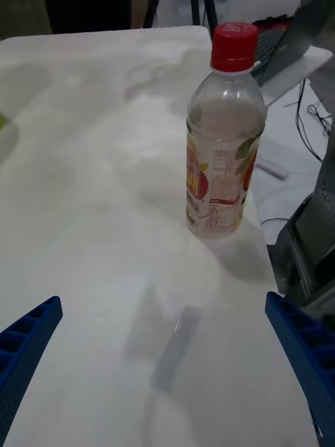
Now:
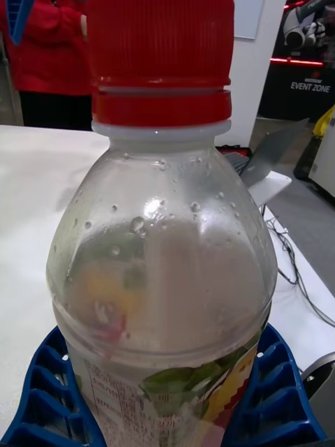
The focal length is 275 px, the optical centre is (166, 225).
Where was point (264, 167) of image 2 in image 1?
[301, 42]
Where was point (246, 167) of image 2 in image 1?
[277, 48]
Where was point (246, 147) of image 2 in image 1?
[291, 16]
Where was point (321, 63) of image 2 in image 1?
out of view
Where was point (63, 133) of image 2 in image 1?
[108, 32]
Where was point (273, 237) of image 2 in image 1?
[315, 123]
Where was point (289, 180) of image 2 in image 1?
[330, 54]
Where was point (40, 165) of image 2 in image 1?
[101, 67]
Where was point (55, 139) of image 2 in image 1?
[104, 40]
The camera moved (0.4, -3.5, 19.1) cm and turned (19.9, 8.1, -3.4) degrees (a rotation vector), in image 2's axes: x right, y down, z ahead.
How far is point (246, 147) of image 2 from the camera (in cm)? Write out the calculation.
Same point in image 1: (291, 16)
Lens distortion: small
With the camera's turn undone = (291, 16) rotated by (-19.9, -8.1, 3.4) degrees = (238, 150)
Shift in x = 238 − 246 = -8 px, too small to triangulate
Estimated depth ≈ 273.7 cm
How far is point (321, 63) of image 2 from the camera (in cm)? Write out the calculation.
Same point in image 1: out of view, so can't triangulate
Estimated depth ≈ 331.6 cm
